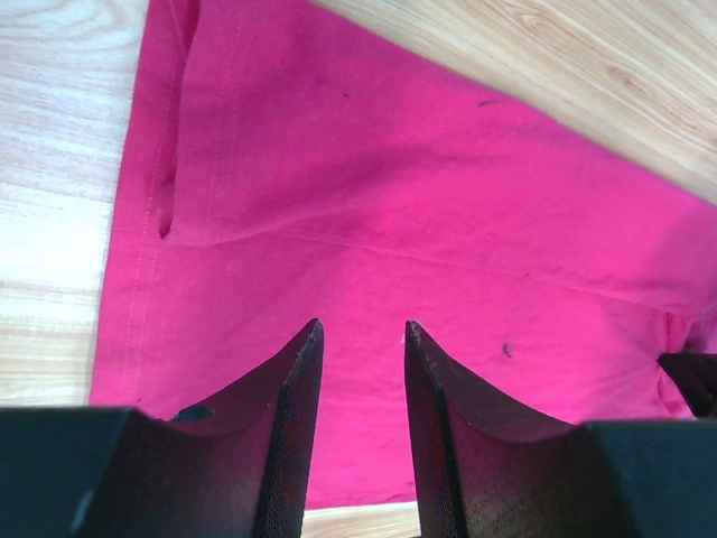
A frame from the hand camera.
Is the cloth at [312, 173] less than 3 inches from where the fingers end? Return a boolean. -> false
